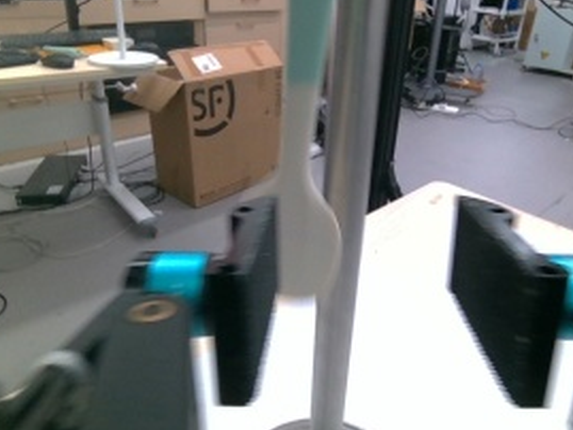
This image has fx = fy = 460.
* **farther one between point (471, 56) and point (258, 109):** Point (471, 56)
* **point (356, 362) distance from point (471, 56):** 565 centimetres
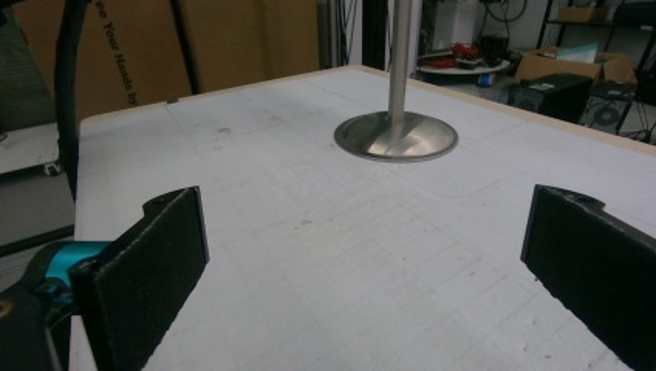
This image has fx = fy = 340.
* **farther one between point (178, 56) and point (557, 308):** Point (178, 56)
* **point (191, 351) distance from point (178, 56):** 159 centimetres
